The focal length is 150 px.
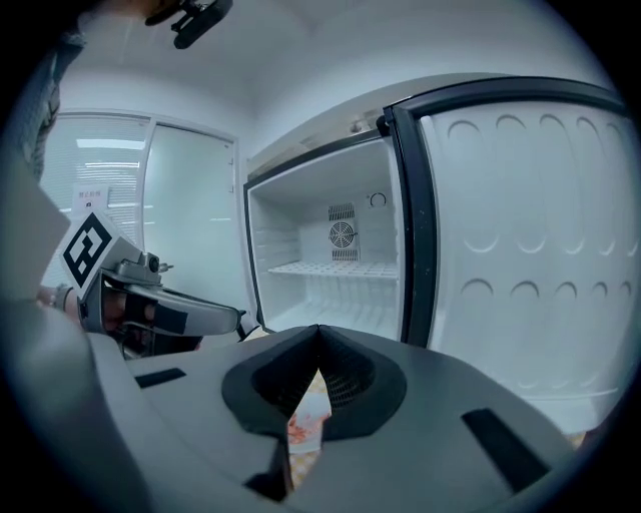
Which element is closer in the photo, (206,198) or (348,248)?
(348,248)

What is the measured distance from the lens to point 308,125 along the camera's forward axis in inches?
45.87

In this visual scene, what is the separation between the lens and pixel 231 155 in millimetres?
1405

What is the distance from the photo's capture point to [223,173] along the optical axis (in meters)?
1.353

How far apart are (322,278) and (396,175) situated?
41.8 centimetres

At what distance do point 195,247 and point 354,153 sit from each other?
1498 mm

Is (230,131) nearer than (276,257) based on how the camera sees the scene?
No

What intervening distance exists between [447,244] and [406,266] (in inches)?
2.26

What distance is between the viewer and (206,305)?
108 millimetres

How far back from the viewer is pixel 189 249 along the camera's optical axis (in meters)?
1.101

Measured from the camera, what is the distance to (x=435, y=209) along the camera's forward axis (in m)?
0.140

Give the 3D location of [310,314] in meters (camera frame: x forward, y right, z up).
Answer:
(0.486, -0.030, -0.199)

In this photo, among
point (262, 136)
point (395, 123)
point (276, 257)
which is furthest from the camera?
point (262, 136)

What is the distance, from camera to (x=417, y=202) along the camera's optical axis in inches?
5.96

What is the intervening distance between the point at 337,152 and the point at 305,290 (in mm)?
483

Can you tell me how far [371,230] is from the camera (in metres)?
0.433

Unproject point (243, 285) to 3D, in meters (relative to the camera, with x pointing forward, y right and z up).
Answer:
(1.561, -0.842, -0.339)
